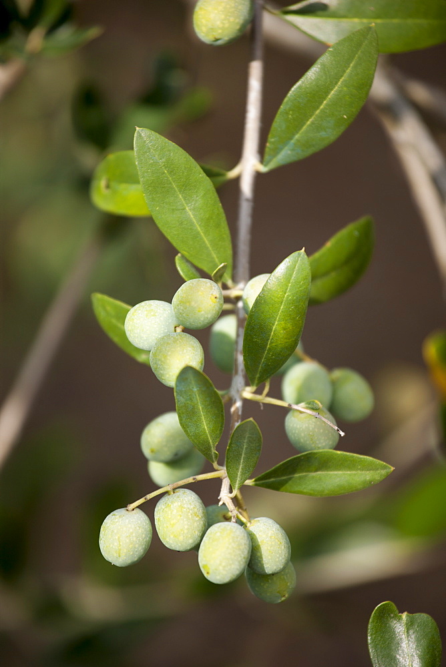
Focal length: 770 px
**Camera-to-cluster of olives at [207, 540] range?**
0.217 m

**The unripe olive at [224, 552]: how wide?**
0.014 m

**Whats the length of the cluster of olives at [207, 540]**
0.056 m

